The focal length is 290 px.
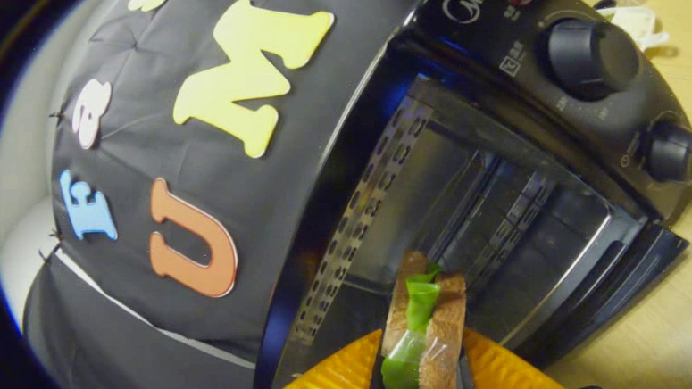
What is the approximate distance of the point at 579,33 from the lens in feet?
0.186

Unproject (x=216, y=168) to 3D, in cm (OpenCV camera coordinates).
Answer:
(-28.6, -6.8, 58.2)

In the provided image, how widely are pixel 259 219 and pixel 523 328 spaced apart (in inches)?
22.08

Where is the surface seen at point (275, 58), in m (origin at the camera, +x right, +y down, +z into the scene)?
(-0.155, -0.306, 0.504)

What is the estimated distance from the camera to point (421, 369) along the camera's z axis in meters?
0.087

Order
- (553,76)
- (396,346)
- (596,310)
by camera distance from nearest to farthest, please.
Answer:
1. (553,76)
2. (396,346)
3. (596,310)

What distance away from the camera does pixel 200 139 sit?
56.2cm

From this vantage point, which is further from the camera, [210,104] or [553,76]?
[210,104]

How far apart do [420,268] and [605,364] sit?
0.156m

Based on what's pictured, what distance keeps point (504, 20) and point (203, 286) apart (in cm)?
88.2

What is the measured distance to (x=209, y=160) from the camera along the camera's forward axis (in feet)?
1.888

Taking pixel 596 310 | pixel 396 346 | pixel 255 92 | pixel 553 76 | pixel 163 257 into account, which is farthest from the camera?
pixel 163 257

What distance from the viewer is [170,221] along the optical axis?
0.650 metres

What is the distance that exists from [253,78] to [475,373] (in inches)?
23.91

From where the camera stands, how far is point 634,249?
10.6 cm

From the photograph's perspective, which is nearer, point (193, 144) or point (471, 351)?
point (471, 351)

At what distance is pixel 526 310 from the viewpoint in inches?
6.84

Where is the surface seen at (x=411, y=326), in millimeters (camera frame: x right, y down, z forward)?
(24, 61, 103)

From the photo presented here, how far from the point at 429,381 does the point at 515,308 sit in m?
0.151

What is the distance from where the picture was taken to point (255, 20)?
473 millimetres

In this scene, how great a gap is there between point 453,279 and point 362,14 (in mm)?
547

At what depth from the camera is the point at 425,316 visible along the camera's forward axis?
10.4cm

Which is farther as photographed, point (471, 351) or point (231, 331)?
point (231, 331)
